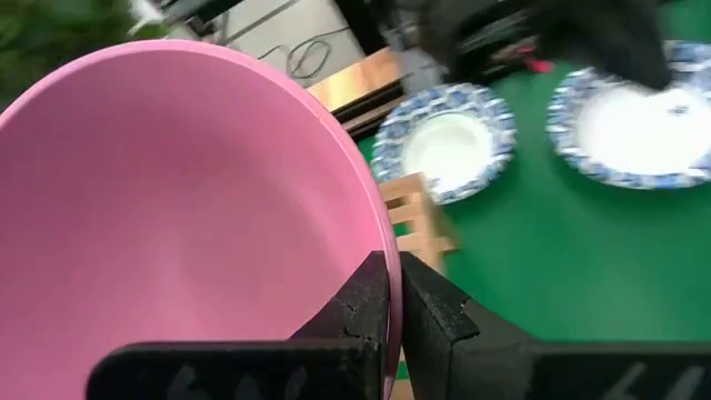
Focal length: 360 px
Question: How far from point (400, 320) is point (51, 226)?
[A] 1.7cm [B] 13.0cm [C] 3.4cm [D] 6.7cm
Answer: [B]

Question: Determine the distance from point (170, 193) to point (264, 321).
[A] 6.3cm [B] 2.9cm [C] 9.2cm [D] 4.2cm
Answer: [A]

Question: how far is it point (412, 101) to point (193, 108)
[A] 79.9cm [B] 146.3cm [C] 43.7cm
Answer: [C]

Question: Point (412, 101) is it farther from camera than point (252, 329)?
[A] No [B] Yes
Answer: [B]

